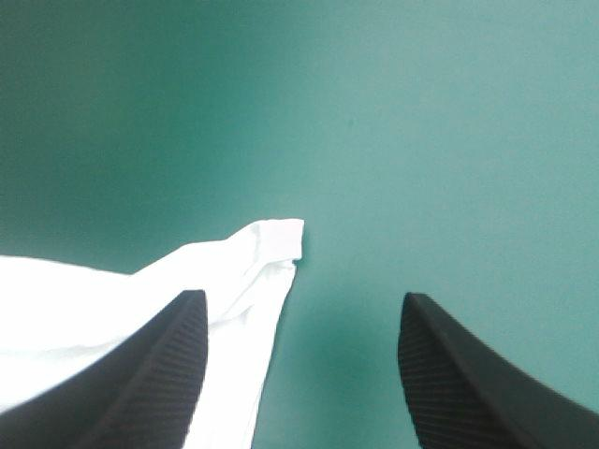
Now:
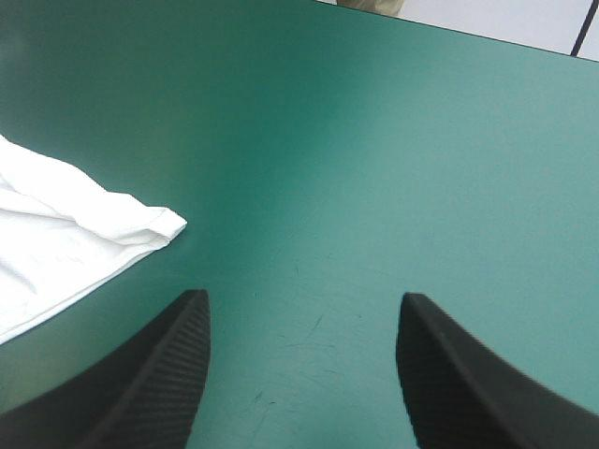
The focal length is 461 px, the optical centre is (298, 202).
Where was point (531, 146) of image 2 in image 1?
[487, 160]
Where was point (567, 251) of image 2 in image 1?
[556, 366]
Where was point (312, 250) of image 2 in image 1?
hidden
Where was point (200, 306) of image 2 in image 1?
on the gripper
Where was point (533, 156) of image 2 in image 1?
[491, 181]
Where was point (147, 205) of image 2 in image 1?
out of view
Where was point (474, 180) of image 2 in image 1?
[391, 240]
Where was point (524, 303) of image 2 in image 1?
out of view
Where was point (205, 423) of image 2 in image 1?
out of view
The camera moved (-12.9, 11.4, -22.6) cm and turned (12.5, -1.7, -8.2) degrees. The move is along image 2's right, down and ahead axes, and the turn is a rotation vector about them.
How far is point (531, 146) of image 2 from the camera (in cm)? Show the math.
Same point in image 1: (487, 160)
Lens distortion: small
With the camera's turn undone = (487, 160) rotated by (-12.5, 1.7, 8.2) degrees = (502, 290)
Shift in y = 290 - 146 = 144 px
Pixels from centre = 290 - 202 = 88 px
Depth = (focal length · move down - pixels from centre · move ahead) / shift = (461 · 11.4 - 88 · (-22.6)) / 144 = (5255.4 - (-1988.8)) / 144 = 7244.2 / 144 = 50.3 cm
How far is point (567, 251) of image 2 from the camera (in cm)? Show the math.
Same point in image 1: (556, 366)
Lens distortion: small
With the camera's turn undone = (556, 366) rotated by (-12.5, 1.7, 8.2) degrees = (570, 539)
Shift in y = 539 - 251 = 288 px
Pixels from centre = 539 - 202 = 337 px
Depth = (focal length · move down - pixels from centre · move ahead) / shift = (461 · 11.4 - 337 · (-22.6)) / 288 = (5255.4 - (-7616.2)) / 288 = 12871.6 / 288 = 44.7 cm
